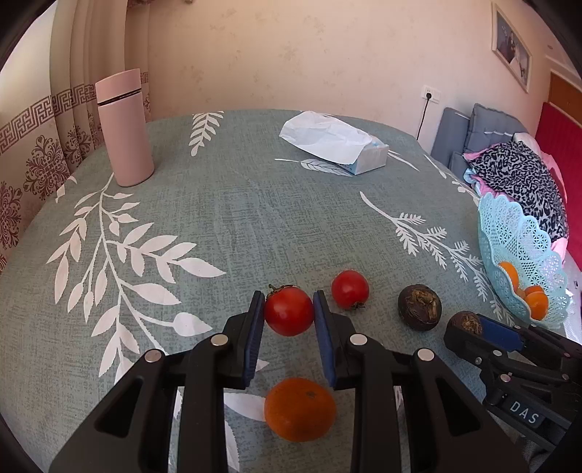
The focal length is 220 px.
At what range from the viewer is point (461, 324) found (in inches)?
4.68

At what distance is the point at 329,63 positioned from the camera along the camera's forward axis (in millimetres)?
789

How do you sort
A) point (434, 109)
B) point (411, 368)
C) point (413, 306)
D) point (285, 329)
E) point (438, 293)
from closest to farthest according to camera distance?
1. point (411, 368)
2. point (285, 329)
3. point (413, 306)
4. point (438, 293)
5. point (434, 109)

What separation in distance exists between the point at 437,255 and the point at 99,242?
36.4 centimetres

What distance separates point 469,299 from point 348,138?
251 mm

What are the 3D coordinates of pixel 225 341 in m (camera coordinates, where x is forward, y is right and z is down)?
(0.078, -0.024, 0.039)

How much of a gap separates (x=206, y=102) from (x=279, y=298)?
100.1cm

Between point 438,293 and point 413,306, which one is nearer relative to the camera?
point 413,306

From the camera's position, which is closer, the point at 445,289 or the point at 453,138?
the point at 445,289

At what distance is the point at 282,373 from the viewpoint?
124 millimetres

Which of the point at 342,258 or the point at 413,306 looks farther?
the point at 342,258

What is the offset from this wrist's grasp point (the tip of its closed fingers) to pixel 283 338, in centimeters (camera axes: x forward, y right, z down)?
(1.1, -0.3, 3.1)

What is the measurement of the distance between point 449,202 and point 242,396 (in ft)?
1.259

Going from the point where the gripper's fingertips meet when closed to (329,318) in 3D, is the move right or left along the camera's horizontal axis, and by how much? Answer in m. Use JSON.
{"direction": "right", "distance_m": 0.018}

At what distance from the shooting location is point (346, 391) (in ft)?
0.384

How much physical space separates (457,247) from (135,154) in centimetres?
43.6

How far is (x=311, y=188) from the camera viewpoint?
0.865 ft

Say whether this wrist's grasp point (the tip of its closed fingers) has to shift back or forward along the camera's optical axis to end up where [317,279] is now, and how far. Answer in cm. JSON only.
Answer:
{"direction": "forward", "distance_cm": 4.8}

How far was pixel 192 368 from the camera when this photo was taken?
0.062m

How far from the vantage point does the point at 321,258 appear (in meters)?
0.195

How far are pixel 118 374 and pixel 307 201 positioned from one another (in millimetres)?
243

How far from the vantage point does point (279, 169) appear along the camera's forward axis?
290 millimetres

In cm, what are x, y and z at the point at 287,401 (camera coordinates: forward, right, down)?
(8.9, -0.1, 7.8)

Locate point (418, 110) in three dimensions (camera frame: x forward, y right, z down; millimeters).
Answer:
(1034, 799, -799)

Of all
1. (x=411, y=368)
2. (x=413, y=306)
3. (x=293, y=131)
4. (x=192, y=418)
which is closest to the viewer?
(x=192, y=418)

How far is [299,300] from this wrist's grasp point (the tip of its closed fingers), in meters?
0.019

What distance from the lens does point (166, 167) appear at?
0.926 ft
